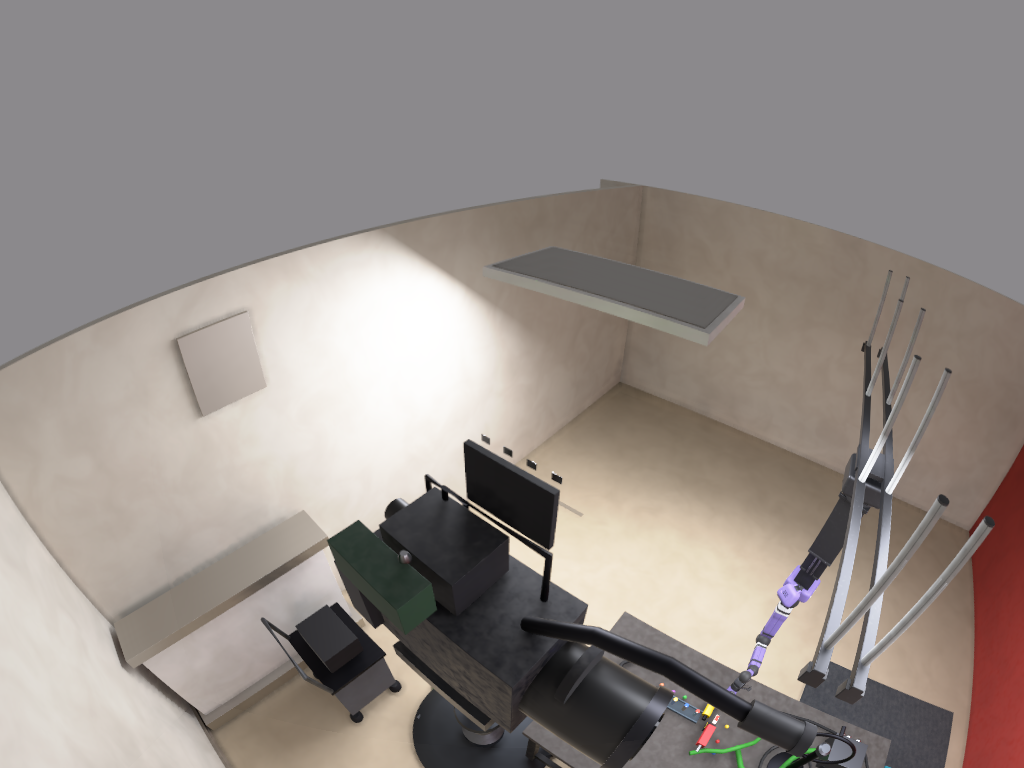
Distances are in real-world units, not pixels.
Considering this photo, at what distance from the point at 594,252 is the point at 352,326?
310.8cm

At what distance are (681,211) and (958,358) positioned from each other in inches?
153.03

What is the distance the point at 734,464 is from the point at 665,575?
2.054 metres

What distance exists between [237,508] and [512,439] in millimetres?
3063

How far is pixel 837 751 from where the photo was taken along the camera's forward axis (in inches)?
63.09

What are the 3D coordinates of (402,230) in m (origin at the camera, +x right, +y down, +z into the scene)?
(-0.750, -1.052, 2.998)

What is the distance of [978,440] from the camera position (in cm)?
350.8

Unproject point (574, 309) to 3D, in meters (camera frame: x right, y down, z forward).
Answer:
(0.706, -0.841, 5.154)

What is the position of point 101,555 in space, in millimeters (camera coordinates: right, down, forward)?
(-2491, 1041, 1889)

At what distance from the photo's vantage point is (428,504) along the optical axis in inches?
65.32

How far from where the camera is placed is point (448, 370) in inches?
152.91

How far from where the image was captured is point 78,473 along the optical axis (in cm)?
171.2

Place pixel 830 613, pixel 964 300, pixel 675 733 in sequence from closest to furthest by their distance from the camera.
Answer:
pixel 830 613
pixel 675 733
pixel 964 300

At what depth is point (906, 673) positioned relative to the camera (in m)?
2.555

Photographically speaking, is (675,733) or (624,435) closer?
(675,733)

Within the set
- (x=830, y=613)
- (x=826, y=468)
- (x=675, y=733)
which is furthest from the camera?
(x=826, y=468)

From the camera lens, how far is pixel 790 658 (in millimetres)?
3012

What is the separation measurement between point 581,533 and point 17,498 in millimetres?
4598

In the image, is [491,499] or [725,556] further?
[725,556]

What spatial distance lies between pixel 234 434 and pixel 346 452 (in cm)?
94.6

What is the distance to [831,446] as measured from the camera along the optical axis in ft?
16.423

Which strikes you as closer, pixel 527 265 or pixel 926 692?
pixel 527 265

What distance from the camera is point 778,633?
3251mm
